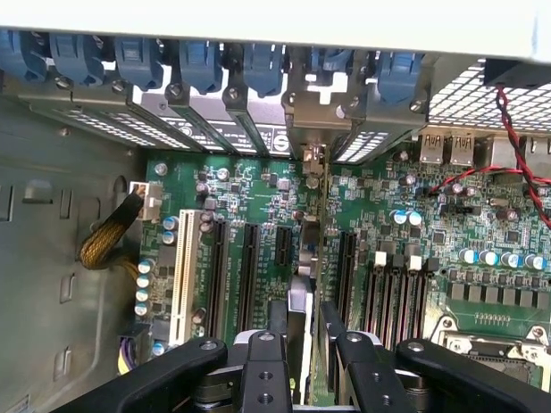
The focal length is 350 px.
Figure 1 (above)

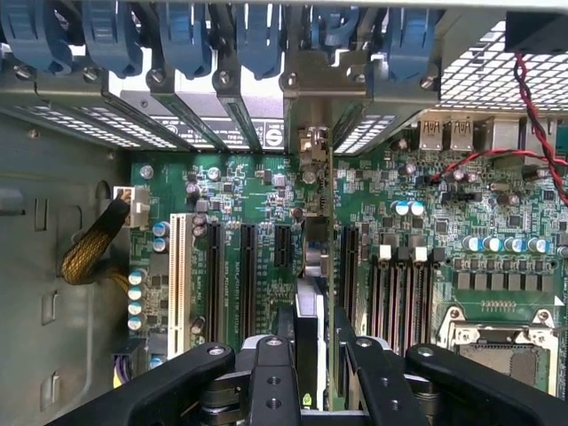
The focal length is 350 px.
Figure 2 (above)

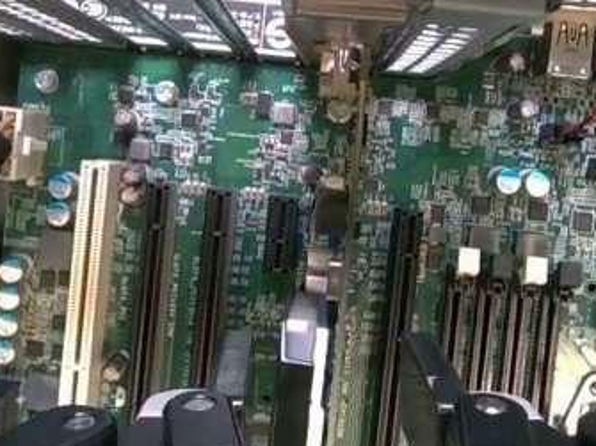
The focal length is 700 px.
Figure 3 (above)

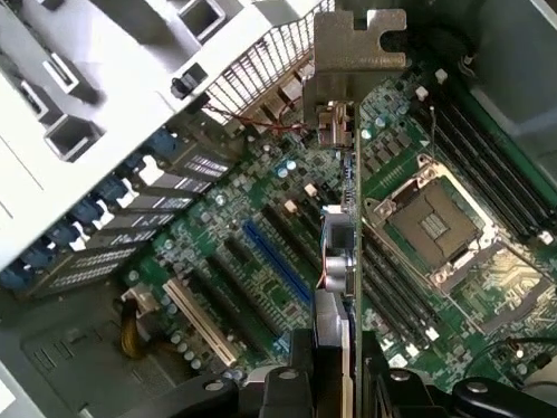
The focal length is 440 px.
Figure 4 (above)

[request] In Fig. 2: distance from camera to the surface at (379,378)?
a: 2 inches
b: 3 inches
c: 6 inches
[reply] b
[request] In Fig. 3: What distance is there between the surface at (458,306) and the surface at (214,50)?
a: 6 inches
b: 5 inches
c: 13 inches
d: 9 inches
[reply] b
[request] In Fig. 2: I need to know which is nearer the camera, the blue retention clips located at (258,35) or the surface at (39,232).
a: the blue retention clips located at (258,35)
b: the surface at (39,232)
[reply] a
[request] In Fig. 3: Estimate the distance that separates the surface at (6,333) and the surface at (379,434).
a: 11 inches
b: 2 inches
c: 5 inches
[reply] c
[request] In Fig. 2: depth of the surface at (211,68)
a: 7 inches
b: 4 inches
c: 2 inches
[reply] b
